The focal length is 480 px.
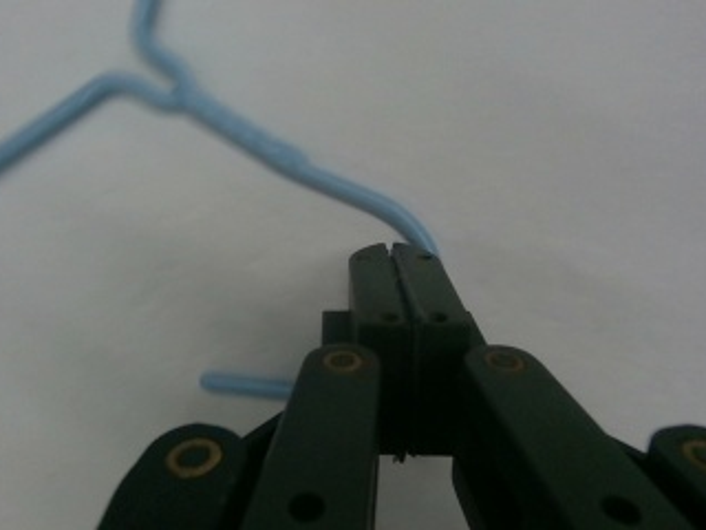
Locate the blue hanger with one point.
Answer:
(243,129)

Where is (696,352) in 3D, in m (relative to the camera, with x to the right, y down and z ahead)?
(0.076, 0.019, 0.107)

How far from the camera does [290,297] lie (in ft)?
0.370

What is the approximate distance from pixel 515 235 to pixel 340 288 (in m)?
0.042

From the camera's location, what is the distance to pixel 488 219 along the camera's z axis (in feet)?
0.365

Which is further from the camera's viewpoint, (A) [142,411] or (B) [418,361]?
(A) [142,411]

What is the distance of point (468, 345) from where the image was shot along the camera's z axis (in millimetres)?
73

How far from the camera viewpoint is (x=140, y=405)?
0.371ft

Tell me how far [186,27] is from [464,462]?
11.6cm

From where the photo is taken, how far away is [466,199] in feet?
0.368

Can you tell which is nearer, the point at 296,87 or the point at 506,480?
the point at 506,480

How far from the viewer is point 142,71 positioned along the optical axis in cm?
11.8

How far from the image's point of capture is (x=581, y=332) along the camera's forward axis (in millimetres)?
108

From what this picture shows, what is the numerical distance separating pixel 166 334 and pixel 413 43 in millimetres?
92

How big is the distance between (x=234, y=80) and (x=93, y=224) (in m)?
0.050

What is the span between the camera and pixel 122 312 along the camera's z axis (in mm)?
115

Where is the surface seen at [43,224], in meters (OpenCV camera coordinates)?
(-0.077, -0.010, 0.117)
